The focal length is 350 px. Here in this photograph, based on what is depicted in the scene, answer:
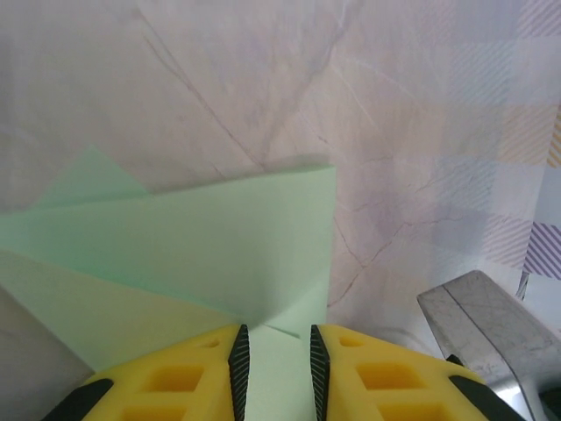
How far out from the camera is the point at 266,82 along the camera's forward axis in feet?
0.275

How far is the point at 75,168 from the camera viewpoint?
2.29 inches

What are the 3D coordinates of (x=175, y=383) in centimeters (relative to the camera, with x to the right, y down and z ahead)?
(-2.1, 3.6, 7.1)

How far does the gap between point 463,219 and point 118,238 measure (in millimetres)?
223

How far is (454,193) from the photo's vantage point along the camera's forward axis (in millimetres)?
203

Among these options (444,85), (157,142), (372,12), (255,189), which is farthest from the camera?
(444,85)

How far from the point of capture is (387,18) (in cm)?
11.6

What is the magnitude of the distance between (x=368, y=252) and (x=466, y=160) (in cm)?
11.4

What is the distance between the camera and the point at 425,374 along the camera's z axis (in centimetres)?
6.3

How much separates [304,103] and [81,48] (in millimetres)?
56

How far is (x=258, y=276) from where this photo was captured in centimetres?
9.7

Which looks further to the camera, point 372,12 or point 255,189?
point 372,12

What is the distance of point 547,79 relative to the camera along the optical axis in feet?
1.086

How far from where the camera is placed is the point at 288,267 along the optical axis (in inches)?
4.14

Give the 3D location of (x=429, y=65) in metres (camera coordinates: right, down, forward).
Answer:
(0.065, -0.062, 0.145)

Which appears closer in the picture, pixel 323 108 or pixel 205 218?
pixel 205 218

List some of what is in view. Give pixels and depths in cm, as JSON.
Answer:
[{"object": "paper", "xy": [219, 255], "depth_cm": 8.5}]

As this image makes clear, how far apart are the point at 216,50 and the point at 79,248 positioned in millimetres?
48
